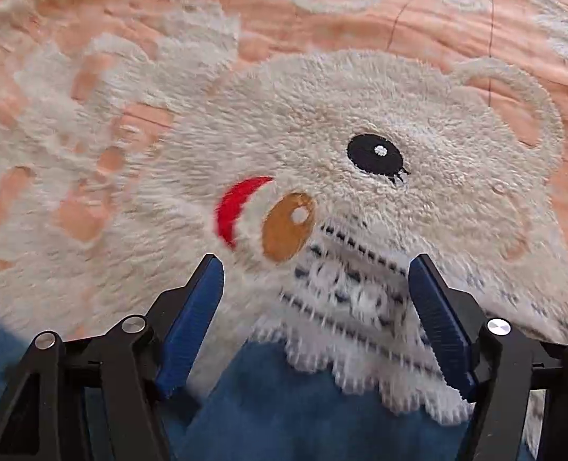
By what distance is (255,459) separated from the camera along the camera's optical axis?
0.097m

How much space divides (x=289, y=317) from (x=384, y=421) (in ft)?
0.196

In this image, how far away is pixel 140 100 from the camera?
20.6cm

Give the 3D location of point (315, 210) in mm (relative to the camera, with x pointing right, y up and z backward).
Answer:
(16, 10, -159)

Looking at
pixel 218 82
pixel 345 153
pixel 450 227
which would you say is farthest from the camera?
pixel 218 82

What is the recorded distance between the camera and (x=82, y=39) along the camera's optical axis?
0.835 feet

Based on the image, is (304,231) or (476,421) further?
(304,231)

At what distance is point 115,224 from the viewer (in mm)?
168

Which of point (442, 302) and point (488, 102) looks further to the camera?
point (488, 102)

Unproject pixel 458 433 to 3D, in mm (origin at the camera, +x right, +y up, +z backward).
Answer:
(65, -84, -98)

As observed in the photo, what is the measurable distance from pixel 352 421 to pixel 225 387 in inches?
1.92

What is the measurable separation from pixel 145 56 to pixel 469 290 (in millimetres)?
283

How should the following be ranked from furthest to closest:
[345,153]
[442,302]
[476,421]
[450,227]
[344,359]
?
1. [345,153]
2. [450,227]
3. [344,359]
4. [442,302]
5. [476,421]

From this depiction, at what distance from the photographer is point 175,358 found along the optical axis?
8.0 centimetres

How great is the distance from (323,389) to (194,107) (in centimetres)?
17.8

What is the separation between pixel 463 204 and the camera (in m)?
0.152

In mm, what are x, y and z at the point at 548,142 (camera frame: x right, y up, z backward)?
(177, 53, -161)

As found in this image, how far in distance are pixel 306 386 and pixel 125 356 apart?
0.072 meters

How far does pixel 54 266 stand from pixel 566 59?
442 mm

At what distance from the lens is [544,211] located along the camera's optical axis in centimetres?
14.5

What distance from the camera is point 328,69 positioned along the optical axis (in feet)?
0.652

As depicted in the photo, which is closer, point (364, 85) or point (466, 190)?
point (466, 190)

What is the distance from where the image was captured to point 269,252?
153 millimetres
